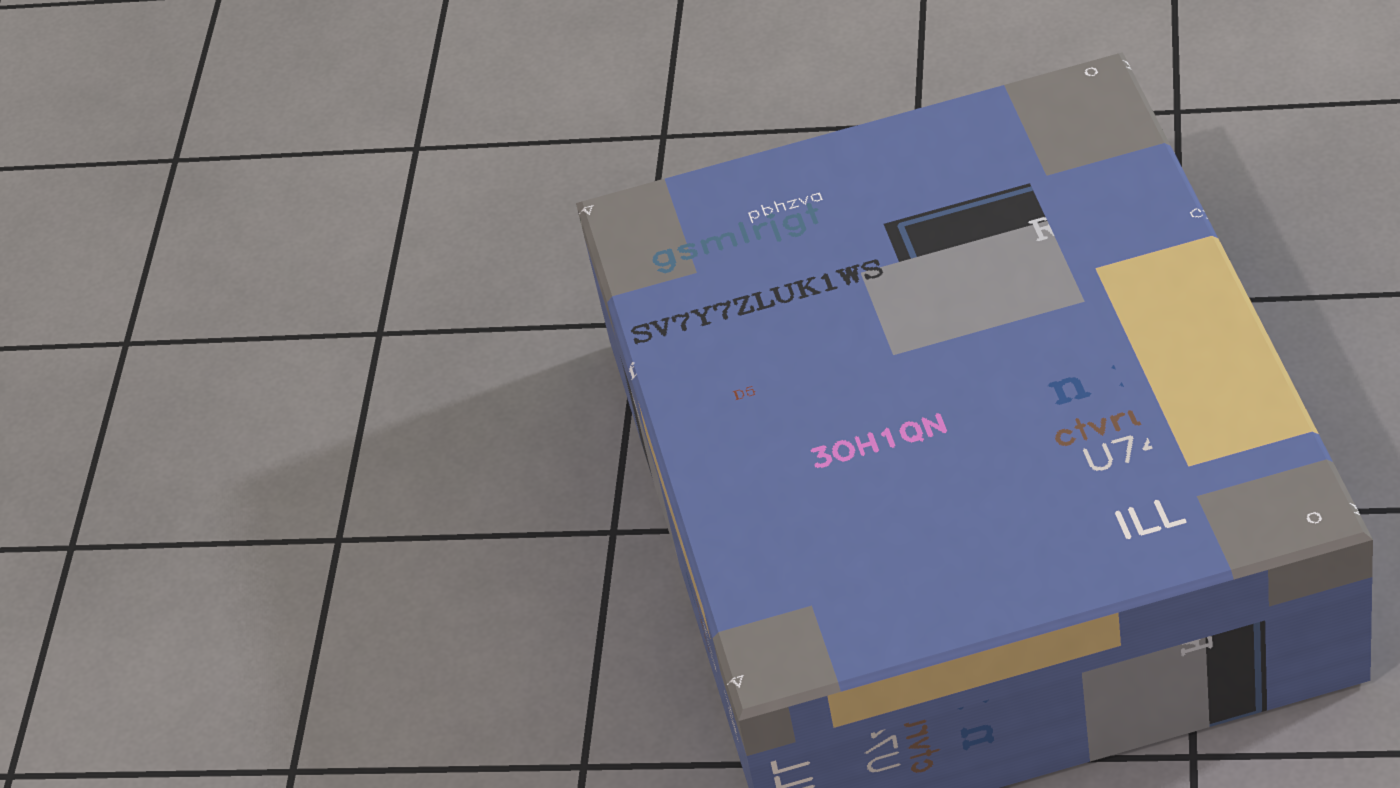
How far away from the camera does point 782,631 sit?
0.359 m

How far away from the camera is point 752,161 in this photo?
41.0 cm

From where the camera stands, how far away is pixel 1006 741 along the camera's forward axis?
1.205 feet

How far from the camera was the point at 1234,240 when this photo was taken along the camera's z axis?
427 millimetres

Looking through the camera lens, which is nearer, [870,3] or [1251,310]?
[1251,310]

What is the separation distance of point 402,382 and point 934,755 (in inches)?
4.07

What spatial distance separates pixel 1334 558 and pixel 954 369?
0.052m

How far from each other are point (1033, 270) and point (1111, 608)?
0.173ft

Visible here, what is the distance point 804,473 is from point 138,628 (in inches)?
3.70

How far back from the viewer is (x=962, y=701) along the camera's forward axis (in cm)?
36.0

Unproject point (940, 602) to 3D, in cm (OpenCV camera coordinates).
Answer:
(2.7, 2.3, 35.9)

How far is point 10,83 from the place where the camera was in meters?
0.486

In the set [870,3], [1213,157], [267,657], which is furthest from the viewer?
[870,3]

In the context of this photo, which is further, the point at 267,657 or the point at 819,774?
the point at 267,657

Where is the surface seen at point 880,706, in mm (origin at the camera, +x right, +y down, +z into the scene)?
(20, 35, 357)

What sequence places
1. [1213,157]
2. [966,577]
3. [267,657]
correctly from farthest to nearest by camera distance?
[1213,157]
[267,657]
[966,577]

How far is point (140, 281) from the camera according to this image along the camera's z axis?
0.453 metres

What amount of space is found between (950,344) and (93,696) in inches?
4.61

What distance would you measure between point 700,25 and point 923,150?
74mm

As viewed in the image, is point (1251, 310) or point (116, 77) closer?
point (1251, 310)

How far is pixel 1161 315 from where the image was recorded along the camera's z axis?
0.382 m

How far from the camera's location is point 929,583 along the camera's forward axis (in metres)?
0.361

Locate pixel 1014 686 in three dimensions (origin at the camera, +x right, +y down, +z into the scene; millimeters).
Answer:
(35, 33, 360)
